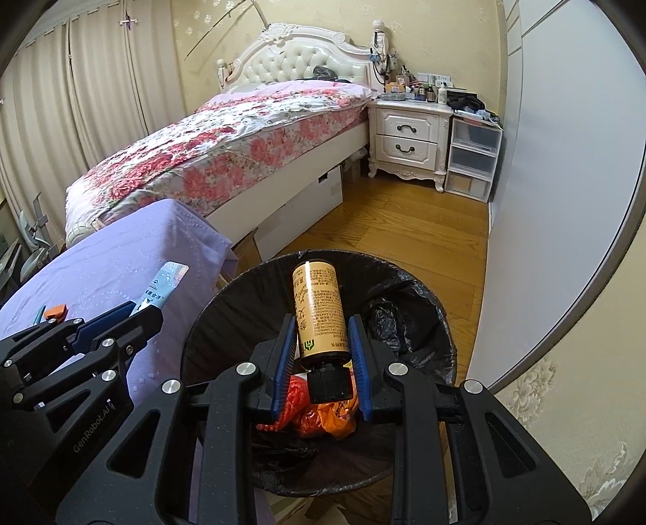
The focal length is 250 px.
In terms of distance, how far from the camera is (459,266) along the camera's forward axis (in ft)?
3.266

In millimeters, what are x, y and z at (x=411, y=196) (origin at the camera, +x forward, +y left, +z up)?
(1447, -545, 397)

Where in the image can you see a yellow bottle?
(319,311)

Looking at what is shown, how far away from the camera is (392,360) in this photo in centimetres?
8.3

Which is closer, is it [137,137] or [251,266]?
[251,266]

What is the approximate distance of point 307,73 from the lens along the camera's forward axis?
1.642 metres

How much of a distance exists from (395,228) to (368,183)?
529 millimetres

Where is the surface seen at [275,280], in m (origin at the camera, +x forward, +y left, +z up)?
(0.311, 0.061, -0.025)

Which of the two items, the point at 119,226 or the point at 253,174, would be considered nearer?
the point at 119,226

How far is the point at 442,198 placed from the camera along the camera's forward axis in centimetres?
141.5

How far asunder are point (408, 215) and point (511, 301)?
895 millimetres

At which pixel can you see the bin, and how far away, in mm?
(226, 299), 279 mm

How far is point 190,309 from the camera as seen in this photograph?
25.0cm

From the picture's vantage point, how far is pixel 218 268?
0.366 metres

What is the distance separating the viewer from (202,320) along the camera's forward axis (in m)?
0.250

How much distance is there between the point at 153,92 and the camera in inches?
72.77

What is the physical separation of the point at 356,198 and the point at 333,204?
0.178m

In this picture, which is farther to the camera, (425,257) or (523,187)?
(425,257)

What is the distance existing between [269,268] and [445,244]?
104.1cm
